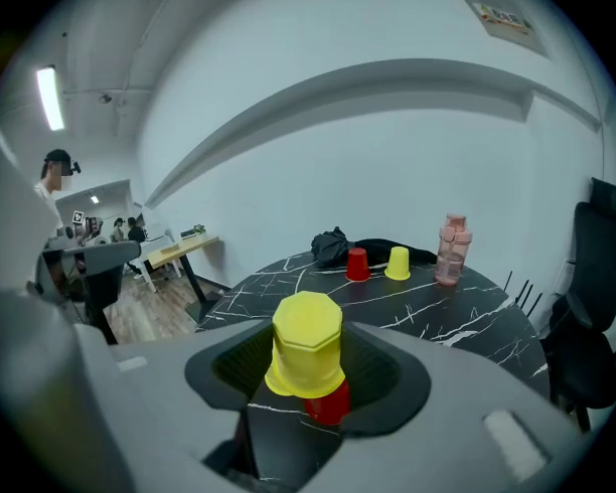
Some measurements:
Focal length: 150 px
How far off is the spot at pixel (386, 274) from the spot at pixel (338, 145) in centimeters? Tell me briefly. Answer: Close to 62.1cm.
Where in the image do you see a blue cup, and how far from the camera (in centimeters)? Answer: This photo doesn't show any blue cup.
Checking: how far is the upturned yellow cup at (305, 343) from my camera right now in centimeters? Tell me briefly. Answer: Close to 9.5cm.
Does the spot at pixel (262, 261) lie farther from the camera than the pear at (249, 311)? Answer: I don't see the pear anywhere in the frame.
